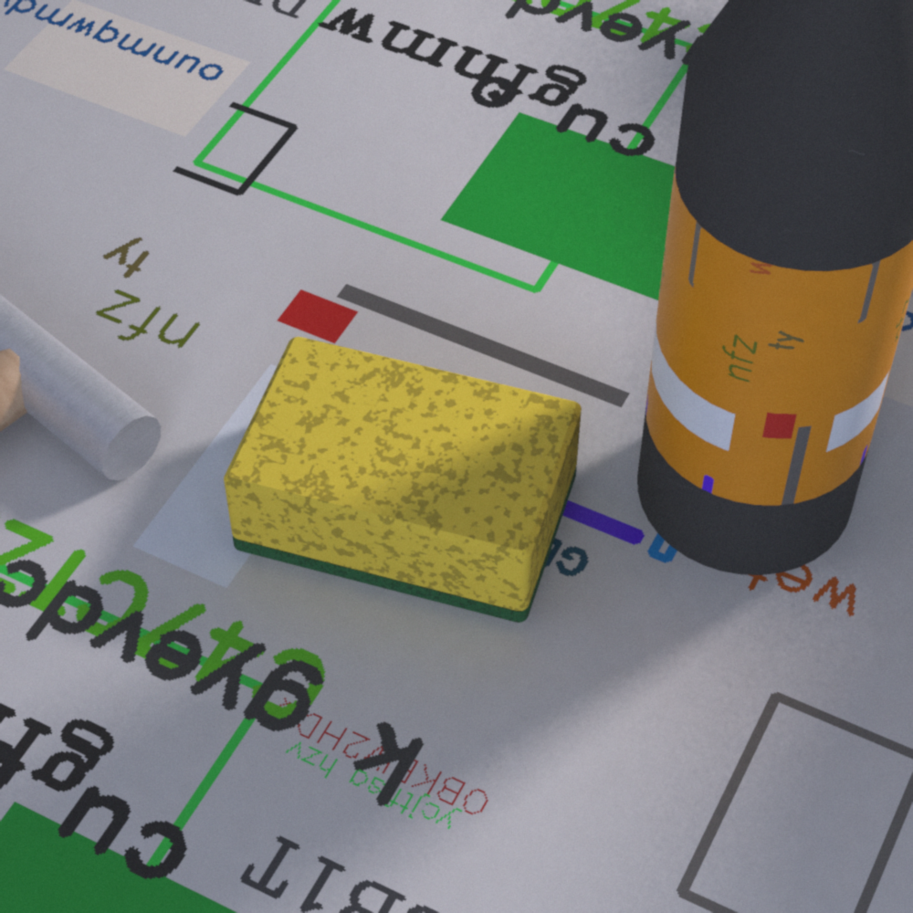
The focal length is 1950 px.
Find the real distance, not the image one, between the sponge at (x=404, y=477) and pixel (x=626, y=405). Roughly 109 mm.
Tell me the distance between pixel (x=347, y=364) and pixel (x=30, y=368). Roughly 114 mm.
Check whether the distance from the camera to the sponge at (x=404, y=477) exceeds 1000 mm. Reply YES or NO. NO.
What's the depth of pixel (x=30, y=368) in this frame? Roughly 688 mm.
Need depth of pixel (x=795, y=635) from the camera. Roughly 650 mm.
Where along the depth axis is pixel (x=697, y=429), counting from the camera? Roughly 618 mm.
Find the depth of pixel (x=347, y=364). Roughly 670 mm.
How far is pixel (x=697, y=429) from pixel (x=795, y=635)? Roughly 84 mm.
